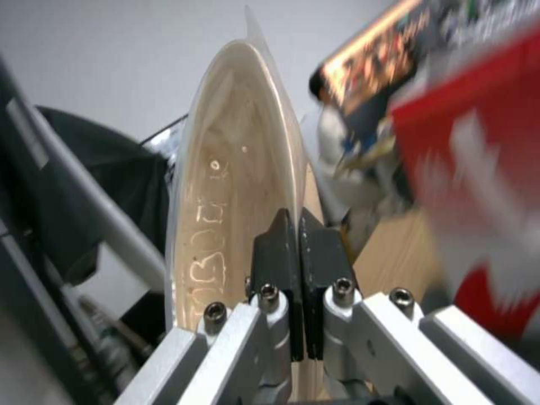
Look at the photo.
depth at the point at column 157, row 67 (feet): 9
estimated 3D distance, the point at column 118, row 92 to the bag at pixel column 478, row 168 (feet): 9
the bag at pixel column 478, row 168 range from camera (feet): 1
